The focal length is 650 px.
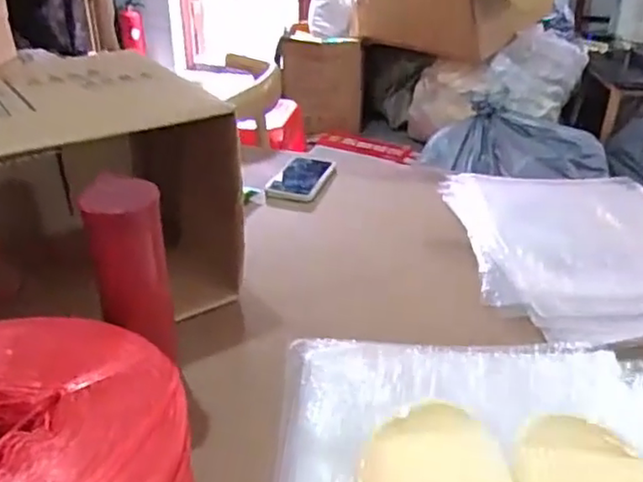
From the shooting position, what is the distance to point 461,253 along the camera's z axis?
943 mm

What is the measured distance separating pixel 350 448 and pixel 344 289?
0.343 metres

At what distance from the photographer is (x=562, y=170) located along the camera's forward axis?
2.493 meters

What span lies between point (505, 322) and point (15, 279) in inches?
25.80

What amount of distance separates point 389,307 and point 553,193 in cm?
46.9

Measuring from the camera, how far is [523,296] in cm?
82.1

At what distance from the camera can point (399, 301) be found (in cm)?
85.1

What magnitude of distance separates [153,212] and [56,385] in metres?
0.172

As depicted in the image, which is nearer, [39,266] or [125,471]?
[125,471]

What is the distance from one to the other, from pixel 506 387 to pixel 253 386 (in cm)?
29.6

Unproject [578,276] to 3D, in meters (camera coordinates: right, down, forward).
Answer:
(0.355, 0.049, 0.892)

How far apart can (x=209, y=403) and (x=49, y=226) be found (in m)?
0.376

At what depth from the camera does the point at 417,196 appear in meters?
1.103

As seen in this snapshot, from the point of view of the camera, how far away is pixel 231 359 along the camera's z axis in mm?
743

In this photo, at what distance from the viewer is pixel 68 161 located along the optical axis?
90.3 cm

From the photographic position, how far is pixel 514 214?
1.062m

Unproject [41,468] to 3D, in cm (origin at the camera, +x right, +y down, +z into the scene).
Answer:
(-18.8, 15.3, 43.5)

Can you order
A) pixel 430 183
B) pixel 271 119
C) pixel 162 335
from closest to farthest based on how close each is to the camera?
pixel 162 335, pixel 430 183, pixel 271 119

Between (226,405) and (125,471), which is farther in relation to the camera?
(226,405)

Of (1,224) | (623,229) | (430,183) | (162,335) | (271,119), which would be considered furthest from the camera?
(271,119)

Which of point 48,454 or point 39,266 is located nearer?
point 48,454

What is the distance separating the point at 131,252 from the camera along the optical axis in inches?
23.39

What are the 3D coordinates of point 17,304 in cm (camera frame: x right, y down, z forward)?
(-42.1, 8.8, 89.5)
